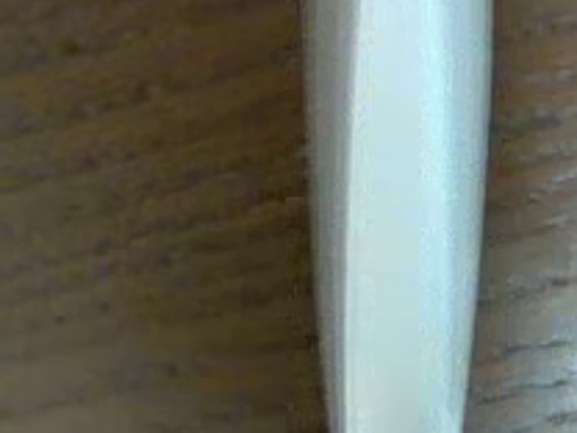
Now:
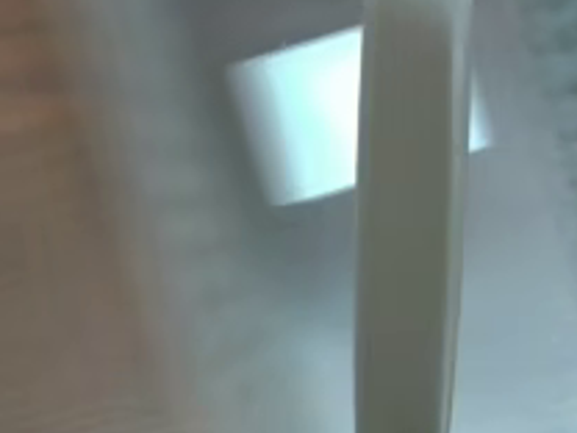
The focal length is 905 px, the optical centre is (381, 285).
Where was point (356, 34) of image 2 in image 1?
out of view
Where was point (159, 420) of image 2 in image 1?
out of view
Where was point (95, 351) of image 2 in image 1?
out of view
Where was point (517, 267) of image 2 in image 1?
out of view
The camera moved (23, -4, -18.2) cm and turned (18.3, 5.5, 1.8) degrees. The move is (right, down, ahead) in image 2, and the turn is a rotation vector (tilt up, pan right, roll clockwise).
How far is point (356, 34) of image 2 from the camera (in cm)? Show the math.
In image 1: out of view, so can't triangulate
Depth by eye ≈ 27.6 cm
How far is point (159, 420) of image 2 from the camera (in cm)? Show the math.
In image 1: out of view, so can't triangulate
Depth by eye ≈ 27.7 cm
